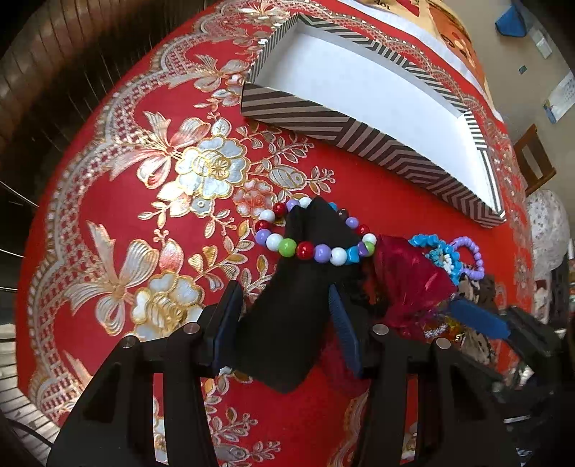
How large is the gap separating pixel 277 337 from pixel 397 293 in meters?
0.078

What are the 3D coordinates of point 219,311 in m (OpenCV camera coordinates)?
(-0.029, 0.033, 0.090)

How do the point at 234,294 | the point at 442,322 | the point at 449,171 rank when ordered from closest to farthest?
the point at 234,294 → the point at 442,322 → the point at 449,171

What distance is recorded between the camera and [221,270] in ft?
0.422

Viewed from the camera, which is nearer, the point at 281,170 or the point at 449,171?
the point at 281,170

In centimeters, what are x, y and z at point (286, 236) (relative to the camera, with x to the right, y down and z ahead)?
(0.1, 0.1, 12.2)

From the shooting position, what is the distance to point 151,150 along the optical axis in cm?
13.6

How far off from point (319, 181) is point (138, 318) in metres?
0.155

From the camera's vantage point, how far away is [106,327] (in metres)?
0.101

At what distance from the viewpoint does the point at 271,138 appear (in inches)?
6.26

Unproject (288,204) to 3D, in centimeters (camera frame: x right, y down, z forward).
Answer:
(0.2, -1.9, 13.9)

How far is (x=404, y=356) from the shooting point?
0.060 m

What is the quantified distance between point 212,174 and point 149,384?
0.424ft

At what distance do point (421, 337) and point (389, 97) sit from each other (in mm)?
264

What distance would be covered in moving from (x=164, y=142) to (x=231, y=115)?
57mm

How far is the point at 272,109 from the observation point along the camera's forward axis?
142 millimetres

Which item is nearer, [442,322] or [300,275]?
[300,275]

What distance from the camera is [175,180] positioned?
0.443 ft

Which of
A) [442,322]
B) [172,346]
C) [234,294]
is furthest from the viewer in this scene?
[442,322]

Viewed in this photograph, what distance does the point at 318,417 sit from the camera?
0.115 meters

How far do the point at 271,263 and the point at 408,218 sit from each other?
12.5 centimetres

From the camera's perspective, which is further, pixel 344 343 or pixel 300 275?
pixel 300 275

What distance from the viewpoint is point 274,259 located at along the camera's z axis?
13.7 cm
